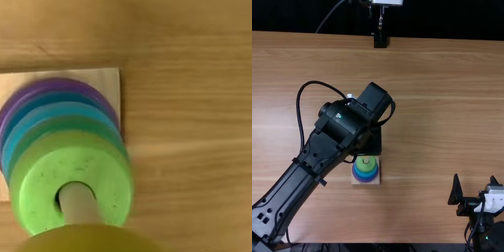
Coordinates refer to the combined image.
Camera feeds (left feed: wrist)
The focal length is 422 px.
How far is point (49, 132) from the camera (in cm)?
18.2
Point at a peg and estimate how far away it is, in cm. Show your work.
Pixel: (78, 205)
Edge pixels: (62, 210), (96, 200)
Apparent span = √((96 − 62)² + (210 − 200)²) = 35 px
True span ≈ 1.4 cm
Depth = focal length × true span / apparent span = 422 × 1.4 / 35 = 16.9 cm
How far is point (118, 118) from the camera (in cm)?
26.9
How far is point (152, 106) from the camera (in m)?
0.29
